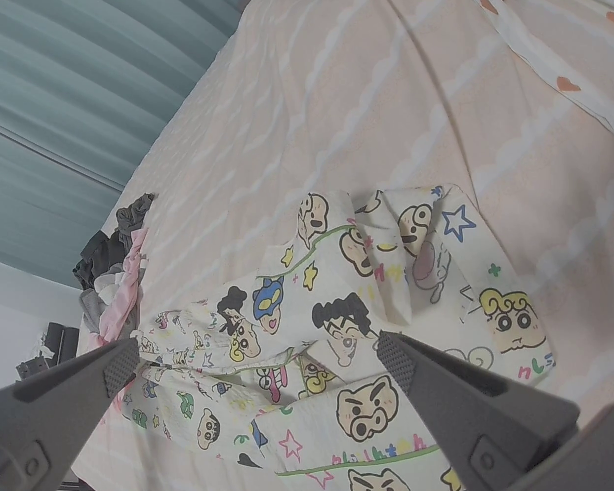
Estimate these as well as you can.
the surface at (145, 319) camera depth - 0.480 meters
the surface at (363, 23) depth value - 0.207 meters
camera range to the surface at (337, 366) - 0.214 meters
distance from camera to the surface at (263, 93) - 0.392 meters
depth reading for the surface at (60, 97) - 0.844 meters
